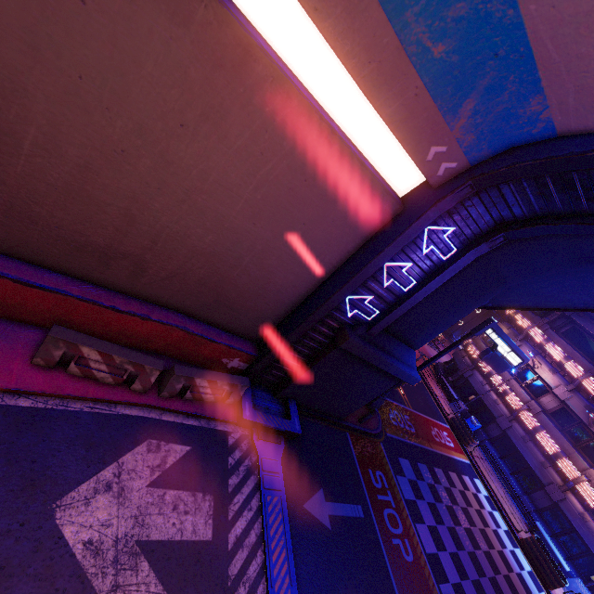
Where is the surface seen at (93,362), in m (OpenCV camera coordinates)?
(-4.69, 1.51, 6.84)

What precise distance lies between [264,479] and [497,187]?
32.0 ft

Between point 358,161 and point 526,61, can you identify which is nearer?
point 526,61

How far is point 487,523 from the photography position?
16.6 metres

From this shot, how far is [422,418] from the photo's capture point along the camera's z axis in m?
20.4

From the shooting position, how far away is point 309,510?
29.5ft

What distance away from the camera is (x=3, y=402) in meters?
5.77

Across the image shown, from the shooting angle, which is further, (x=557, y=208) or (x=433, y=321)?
(x=433, y=321)

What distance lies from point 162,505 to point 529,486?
2698 cm

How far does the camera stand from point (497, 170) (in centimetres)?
627

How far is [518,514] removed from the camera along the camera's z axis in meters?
20.3

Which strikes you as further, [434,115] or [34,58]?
[434,115]

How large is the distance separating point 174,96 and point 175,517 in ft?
27.7

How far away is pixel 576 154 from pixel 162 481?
34.6ft

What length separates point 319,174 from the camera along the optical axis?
22.6ft

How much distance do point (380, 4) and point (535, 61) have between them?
8.51 feet

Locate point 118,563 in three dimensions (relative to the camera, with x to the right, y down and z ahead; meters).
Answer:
(-3.25, 4.85, 5.40)

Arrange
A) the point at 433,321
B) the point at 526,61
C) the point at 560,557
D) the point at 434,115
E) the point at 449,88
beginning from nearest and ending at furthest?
1. the point at 526,61
2. the point at 449,88
3. the point at 434,115
4. the point at 433,321
5. the point at 560,557

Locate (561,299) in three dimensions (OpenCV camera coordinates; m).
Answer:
(10.77, 0.09, 12.12)

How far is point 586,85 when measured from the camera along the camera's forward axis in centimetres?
458

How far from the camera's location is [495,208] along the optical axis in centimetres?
753

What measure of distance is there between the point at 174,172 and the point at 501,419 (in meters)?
29.2

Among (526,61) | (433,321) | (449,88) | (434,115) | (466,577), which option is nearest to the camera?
(526,61)
